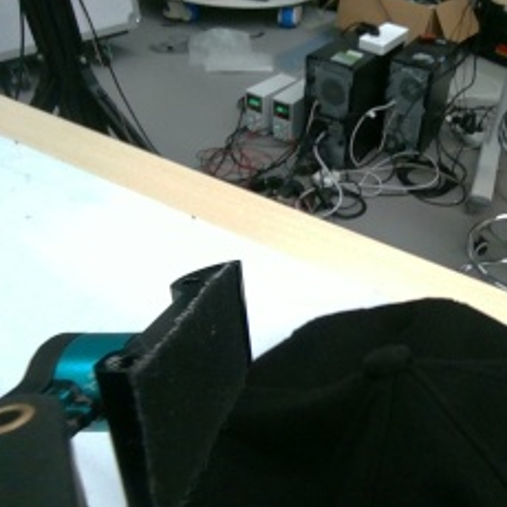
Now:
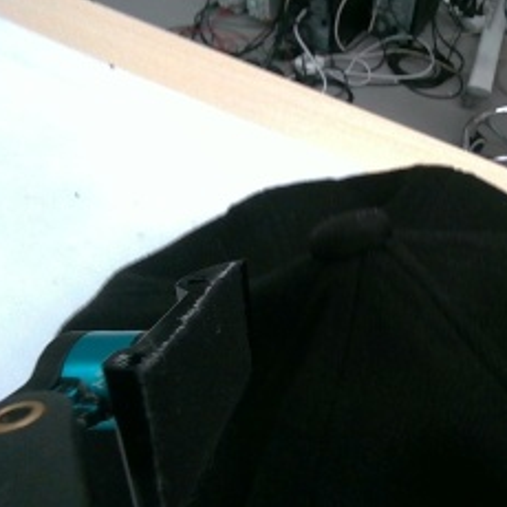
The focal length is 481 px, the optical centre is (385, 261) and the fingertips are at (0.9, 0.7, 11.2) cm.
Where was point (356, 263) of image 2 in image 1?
[391, 380]
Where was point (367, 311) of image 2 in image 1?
[395, 410]
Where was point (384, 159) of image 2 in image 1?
[400, 283]
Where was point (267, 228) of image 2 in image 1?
[323, 349]
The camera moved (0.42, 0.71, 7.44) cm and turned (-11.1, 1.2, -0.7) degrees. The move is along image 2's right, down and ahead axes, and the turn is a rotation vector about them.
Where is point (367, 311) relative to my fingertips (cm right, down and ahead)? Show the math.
In image 1: (395, 410)
Lens distortion: small
Without the rotation = (395, 410) rotated by (11.1, -1.2, 0.7) degrees = (384, 313)
Parallax in x = 384 − 367 = 17 px
Pixels from centre = 384 − 385 = -1 px
Depth = (focal length × move right − pixels from centre × move ahead) / parallax = (481 × 0.42 − (-1) × 7.44) / 17 = (202.02 − (-7.44)) / 17 = 209.46 / 17 = 12.3 cm
Right of the camera = (x − centre x) × depth / focal length = (367 − 385) × 12.3 / 481 = -0.5 cm
Down from the camera = (y − centre y) × depth / focal length = (311 − 261) × 12.3 / 481 = 1.3 cm
Offset = (right, down, depth) − fingertips = (-0.5, 1.3, 12.3) − (0.9, 0.7, 11.2) = (-1.4, 0.6, 1.1) cm
Between the fingers? maybe
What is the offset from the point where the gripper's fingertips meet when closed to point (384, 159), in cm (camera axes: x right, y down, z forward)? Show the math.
In image 1: (400, 283)
Lens distortion: small
Without the rotation = (400, 283) rotated by (11.1, -1.2, 0.7) degrees = (390, 189)
Parallax in y = 189 − 159 = 30 px
Pixels from centre = 189 − 261 = -72 px
Depth = (focal length × move down − pixels from centre × move ahead) / parallax = (481 × 0.71 − (-72) × 7.44) / 30 = (341.51 − (-535.68)) / 30 = 877.19 / 30 = 29.2 cm
Right of the camera = (x − centre x) × depth / focal length = (384 − 385) × 29.2 / 481 = -0.1 cm
Down from the camera = (y − centre y) × depth / focal length = (159 − 261) × 29.2 / 481 = -6.2 cm
Offset = (right, down, depth) − fingertips = (-0.1, -6.2, 29.2) − (0.9, 0.7, 11.2) = (-1.0, -6.9, 18.0) cm
Between the fingers? no
